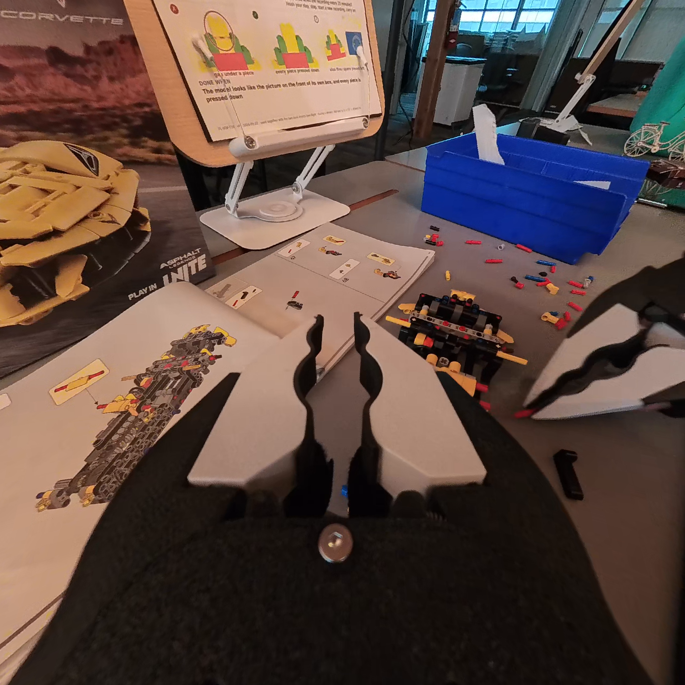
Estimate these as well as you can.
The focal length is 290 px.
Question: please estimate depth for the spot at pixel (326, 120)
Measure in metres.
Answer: 0.383 metres, roughly.

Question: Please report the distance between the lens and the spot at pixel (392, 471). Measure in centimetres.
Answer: Depth: 6.9 centimetres.

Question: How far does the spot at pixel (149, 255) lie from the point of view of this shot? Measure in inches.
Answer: The camera is 11.7 inches from the spot at pixel (149, 255).

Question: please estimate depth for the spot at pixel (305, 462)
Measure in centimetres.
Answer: I'd estimate 7.2 centimetres.

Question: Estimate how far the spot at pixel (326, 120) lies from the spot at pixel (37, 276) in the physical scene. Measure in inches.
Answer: 14.3 inches or so.

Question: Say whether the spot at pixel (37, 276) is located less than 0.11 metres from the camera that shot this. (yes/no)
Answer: No.

